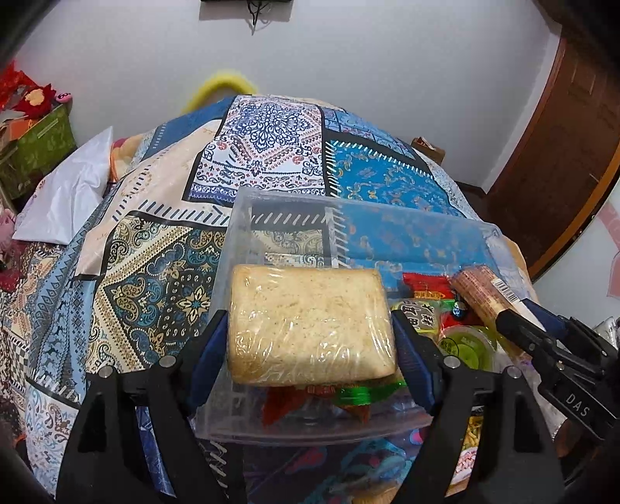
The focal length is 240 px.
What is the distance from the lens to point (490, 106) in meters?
1.06

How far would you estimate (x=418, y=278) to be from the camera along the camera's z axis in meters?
0.20

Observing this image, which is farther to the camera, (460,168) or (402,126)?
(460,168)

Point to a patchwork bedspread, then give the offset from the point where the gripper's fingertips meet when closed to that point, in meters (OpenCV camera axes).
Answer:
(162,248), offset (-0.152, -0.037, 0.081)

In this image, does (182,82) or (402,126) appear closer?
(182,82)

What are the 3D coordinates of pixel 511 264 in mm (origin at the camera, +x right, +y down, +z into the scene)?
(339, 24, 296)

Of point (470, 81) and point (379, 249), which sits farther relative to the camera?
point (470, 81)

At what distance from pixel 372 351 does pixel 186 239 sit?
0.695ft

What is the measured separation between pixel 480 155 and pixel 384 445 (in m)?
2.05

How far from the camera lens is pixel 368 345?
91 millimetres

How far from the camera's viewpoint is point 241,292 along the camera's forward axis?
97 millimetres

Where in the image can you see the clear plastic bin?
(348, 209)

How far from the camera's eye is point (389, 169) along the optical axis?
355 mm

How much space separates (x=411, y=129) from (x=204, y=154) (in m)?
1.39

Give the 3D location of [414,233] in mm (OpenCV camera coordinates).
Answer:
(122, -20, 262)

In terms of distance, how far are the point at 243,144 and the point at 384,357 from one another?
306 mm

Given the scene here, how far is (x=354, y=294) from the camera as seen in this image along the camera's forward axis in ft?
0.34

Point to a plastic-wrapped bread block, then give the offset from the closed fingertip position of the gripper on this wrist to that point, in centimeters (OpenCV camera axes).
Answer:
[310, 325], offset (0.0, -0.5, -3.8)

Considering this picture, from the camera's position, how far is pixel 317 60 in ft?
2.86

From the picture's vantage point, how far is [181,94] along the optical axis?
2.814ft
